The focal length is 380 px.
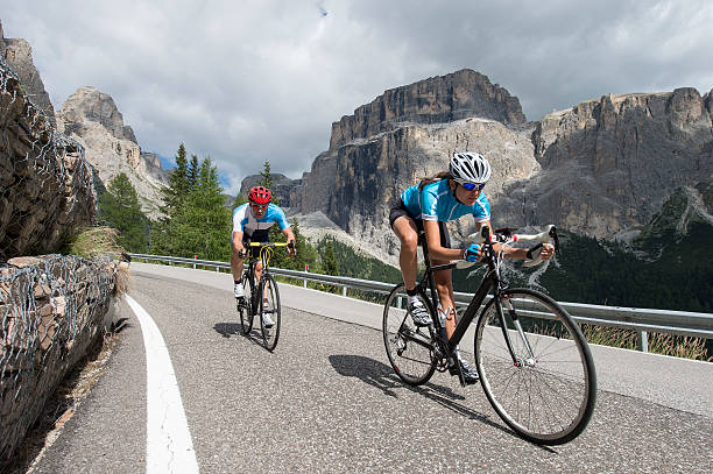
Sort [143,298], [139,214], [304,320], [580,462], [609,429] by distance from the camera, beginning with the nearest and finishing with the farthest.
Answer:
[580,462] → [609,429] → [304,320] → [143,298] → [139,214]

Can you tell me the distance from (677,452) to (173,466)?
2925 millimetres

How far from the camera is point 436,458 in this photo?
2.19 metres

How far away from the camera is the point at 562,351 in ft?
9.00

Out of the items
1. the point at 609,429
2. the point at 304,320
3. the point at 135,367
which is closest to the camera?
the point at 609,429

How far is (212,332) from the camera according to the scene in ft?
18.7

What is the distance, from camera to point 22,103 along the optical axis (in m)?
2.43

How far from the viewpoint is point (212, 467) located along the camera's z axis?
2.07m

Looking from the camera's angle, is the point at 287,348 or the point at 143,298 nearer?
the point at 287,348

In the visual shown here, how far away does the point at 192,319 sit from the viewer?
6746mm

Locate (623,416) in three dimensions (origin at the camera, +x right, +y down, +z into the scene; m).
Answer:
(2.00, 1.35, 2.88)

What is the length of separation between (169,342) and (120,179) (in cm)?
5214

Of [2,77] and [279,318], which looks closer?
[2,77]

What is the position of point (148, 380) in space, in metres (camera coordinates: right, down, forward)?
(-1.91, 1.31, 3.52)

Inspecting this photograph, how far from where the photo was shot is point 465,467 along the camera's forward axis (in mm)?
2100

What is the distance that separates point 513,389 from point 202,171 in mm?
40620

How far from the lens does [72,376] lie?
358 centimetres

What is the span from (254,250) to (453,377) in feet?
10.3

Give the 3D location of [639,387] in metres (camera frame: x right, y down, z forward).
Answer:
(2.62, 1.40, 3.56)

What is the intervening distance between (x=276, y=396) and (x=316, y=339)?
2185mm

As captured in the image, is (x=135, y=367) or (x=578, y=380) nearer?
(x=578, y=380)

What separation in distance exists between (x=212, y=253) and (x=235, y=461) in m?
32.7

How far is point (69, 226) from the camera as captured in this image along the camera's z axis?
4.03 meters
